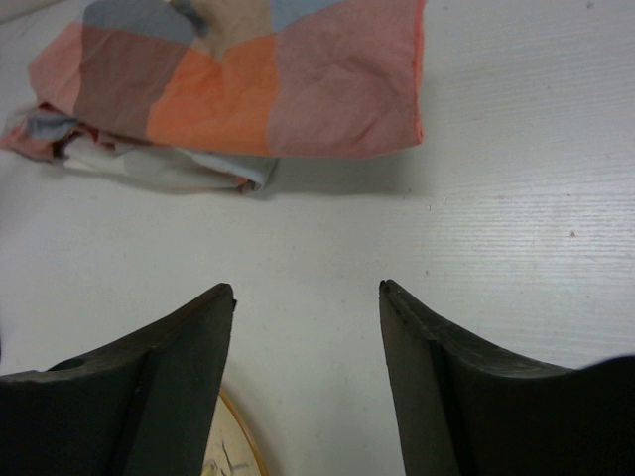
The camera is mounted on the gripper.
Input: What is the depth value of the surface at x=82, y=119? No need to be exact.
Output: 334 mm
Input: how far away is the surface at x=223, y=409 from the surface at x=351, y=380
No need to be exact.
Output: 92 mm
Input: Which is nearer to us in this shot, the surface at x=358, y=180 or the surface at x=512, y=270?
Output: the surface at x=512, y=270
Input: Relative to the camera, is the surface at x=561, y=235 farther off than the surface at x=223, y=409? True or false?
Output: false
